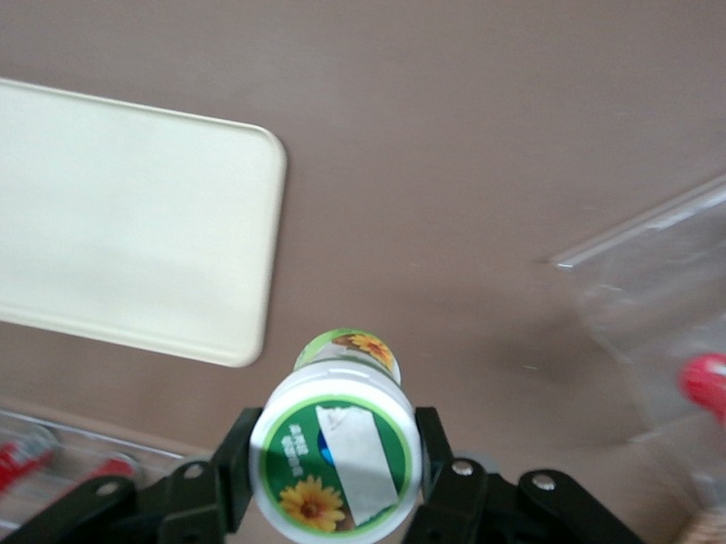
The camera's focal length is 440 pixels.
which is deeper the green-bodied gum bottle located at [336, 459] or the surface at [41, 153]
The farther one is the surface at [41, 153].

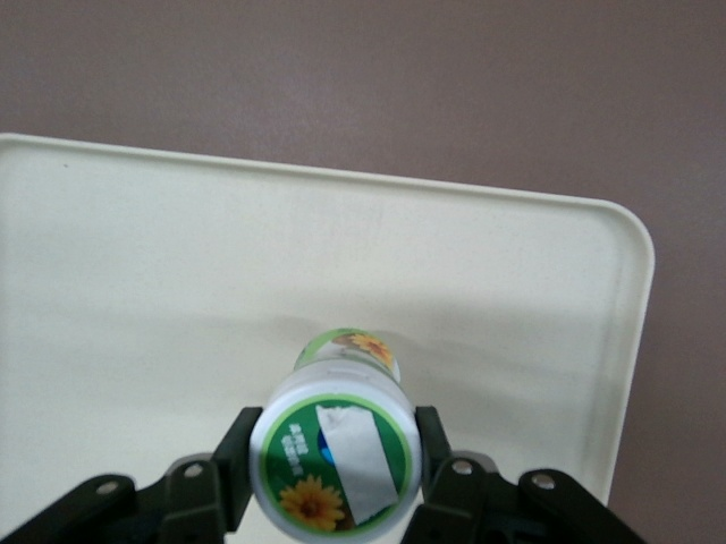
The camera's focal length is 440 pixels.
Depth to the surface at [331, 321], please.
Roughly 10.0 inches from the viewpoint.

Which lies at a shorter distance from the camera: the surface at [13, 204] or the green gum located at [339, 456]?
It's the green gum located at [339, 456].

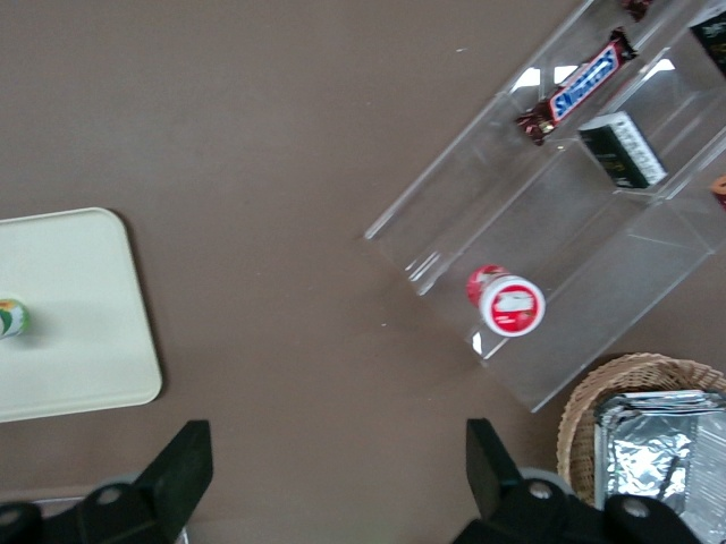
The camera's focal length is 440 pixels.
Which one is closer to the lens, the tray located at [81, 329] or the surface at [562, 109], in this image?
It's the surface at [562, 109].

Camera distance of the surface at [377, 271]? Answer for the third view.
The surface at [377, 271] sits about 22.1 inches away.

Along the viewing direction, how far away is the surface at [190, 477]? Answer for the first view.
About 4.0 inches from the camera.

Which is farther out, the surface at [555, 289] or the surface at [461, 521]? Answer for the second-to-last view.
The farther one is the surface at [555, 289].

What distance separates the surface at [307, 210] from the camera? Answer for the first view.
The surface at [307, 210] sits about 18.4 inches away.

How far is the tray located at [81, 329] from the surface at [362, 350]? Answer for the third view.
Approximately 14.7 inches.

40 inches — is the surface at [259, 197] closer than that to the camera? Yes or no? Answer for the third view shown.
yes

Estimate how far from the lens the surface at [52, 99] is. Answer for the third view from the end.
The depth is 18.0 inches.

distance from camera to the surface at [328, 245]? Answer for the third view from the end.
18.6 inches from the camera.

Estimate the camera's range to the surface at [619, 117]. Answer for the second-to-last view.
Approximately 9.3 inches.

